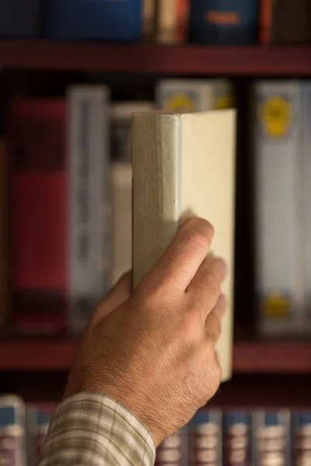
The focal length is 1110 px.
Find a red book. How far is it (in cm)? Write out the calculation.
Location: (38, 213)
Edges: (36, 99), (40, 329)
Span in the image = √((40 − 36)² + (329 − 99)²) = 230 px
Actual span ≈ 24.3 cm
Distance from the camera = focal length × actual span / span in the image = 1110 × 24.3 / 230 = 117.3 cm
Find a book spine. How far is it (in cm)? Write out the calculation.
Location: (277, 207)
Edges: (277, 81), (280, 331)
Span in the image = √((280 − 277)² + (331 − 81)²) = 250 px
Actual span ≈ 25.7 cm
Distance from the camera = focal length × actual span / span in the image = 1110 × 25.7 / 250 = 114.1 cm
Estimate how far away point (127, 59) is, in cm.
110.1
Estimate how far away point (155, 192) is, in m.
0.899
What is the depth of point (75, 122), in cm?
114.4
